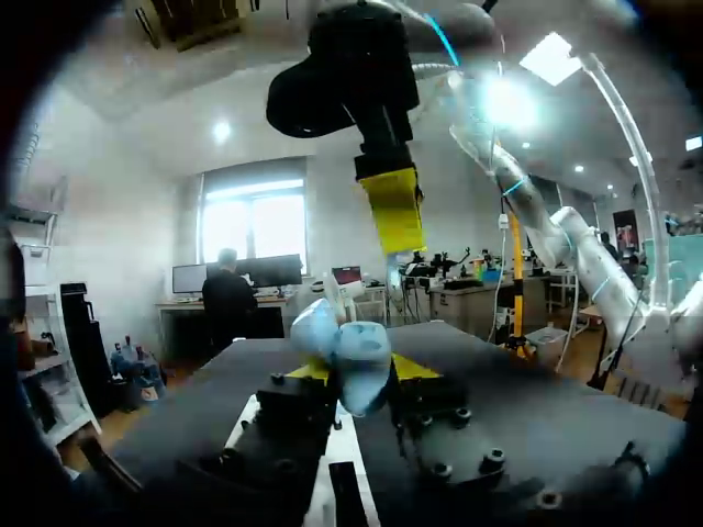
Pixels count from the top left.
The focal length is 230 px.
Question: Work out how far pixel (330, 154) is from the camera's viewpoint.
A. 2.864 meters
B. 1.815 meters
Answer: A

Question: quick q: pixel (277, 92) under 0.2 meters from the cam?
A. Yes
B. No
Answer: A

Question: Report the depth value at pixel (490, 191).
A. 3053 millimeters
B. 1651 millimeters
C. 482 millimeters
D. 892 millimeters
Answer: A

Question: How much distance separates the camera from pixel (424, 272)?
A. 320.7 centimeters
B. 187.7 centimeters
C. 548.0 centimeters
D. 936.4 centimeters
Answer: B

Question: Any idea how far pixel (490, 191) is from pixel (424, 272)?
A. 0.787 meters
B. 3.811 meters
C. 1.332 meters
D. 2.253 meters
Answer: D

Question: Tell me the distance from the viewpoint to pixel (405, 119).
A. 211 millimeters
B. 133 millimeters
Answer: B

